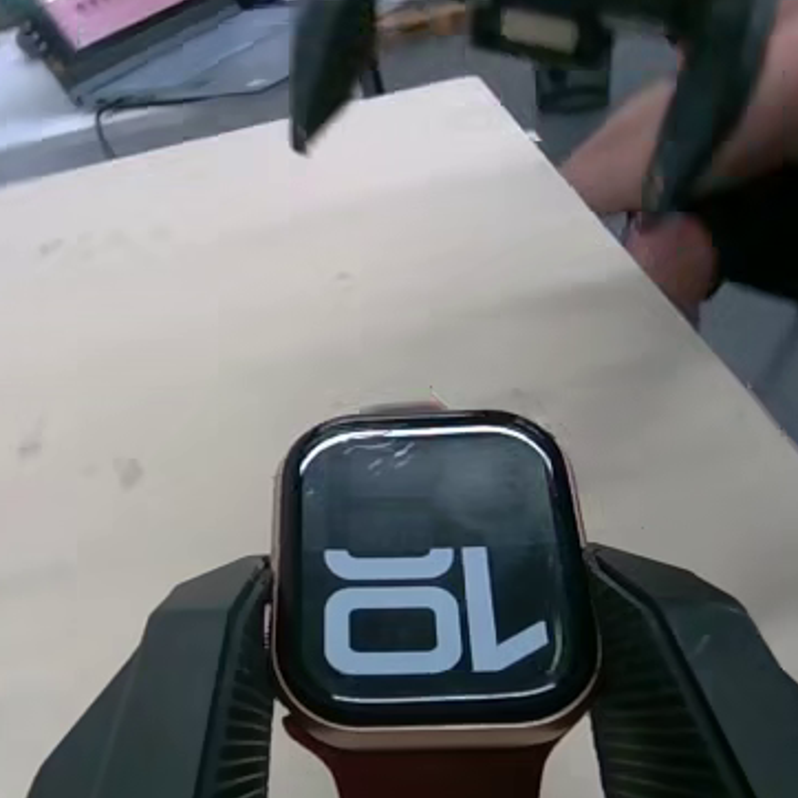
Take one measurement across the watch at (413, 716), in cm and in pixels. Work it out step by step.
Physical size ≈ 2.9 cm
Opposite edges: (289, 716), (580, 716)
Size in the image = 580 - 289 = 291 px
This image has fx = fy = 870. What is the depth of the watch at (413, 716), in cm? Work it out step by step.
Distance = focal length · physical size / size in the image = 870 · 2.9 / 291 = 8.7 cm
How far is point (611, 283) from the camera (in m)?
0.42
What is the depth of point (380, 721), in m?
0.09
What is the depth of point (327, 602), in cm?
9.3
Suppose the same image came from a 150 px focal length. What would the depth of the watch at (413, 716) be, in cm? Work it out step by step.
Distance = focal length · physical size / size in the image = 150 · 2.9 / 291 = 1.5 cm
